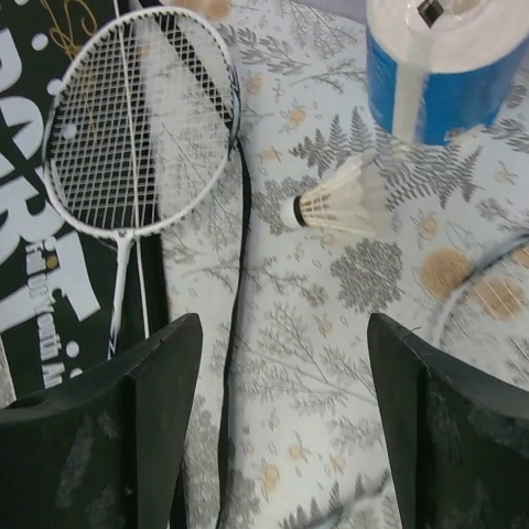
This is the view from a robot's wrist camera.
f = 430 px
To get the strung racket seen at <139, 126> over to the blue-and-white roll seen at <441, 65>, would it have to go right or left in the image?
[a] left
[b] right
b
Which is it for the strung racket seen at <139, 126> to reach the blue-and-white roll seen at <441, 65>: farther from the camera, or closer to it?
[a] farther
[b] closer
b
